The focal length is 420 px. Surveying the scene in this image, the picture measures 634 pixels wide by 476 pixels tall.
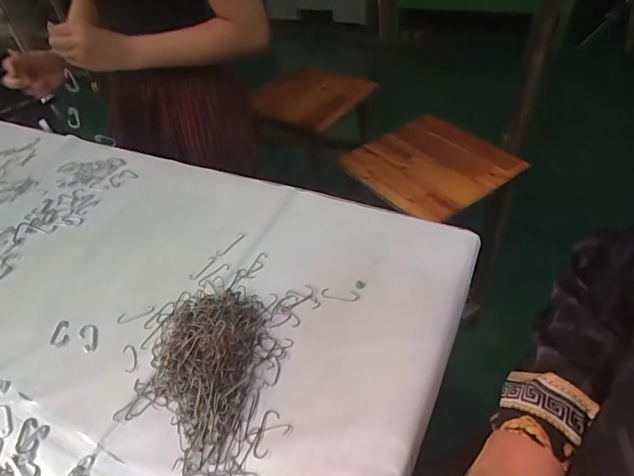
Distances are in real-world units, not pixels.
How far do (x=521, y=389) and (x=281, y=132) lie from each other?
1202 mm

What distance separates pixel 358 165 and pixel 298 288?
20.41 inches

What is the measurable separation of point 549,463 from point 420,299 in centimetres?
23.4

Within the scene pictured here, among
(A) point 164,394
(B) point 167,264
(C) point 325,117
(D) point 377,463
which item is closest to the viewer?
(D) point 377,463

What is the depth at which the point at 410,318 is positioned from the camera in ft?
1.516

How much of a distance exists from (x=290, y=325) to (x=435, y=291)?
0.173 meters

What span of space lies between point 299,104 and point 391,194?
0.514 m

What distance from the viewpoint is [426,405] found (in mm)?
393

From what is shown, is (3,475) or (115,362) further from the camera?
(115,362)

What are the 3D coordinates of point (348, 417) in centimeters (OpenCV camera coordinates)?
(2.9, 16.7, 38.9)

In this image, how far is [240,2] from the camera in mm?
630

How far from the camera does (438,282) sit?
19.38 inches

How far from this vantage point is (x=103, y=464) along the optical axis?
1.225 ft

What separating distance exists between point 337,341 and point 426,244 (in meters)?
0.180

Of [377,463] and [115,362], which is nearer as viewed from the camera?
[377,463]

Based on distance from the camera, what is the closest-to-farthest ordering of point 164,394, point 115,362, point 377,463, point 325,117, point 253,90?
point 377,463 → point 164,394 → point 115,362 → point 253,90 → point 325,117

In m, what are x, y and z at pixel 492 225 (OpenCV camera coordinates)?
(0.645, -0.045, 1.536)

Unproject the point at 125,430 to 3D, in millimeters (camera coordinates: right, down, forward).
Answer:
(-180, 181, 392)

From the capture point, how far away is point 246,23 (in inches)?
27.60

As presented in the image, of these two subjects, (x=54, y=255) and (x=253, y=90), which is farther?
(x=253, y=90)

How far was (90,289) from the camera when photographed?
521mm

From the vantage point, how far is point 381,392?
0.405 meters

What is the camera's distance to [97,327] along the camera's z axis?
478 millimetres
